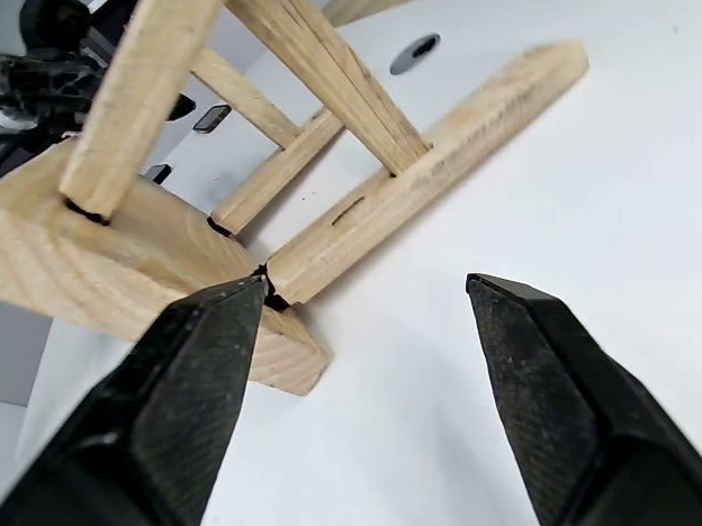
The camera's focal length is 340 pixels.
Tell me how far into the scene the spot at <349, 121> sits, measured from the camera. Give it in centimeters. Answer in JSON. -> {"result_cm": 17.0}
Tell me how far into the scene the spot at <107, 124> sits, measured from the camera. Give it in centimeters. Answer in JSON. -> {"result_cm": 14.5}
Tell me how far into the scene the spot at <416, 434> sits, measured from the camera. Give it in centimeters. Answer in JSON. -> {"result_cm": 13.7}
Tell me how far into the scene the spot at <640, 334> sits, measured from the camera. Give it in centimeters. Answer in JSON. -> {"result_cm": 11.5}
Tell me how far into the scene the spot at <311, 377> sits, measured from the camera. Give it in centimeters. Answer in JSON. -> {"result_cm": 17.8}
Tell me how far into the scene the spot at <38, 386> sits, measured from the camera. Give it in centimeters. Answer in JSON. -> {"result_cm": 42.0}
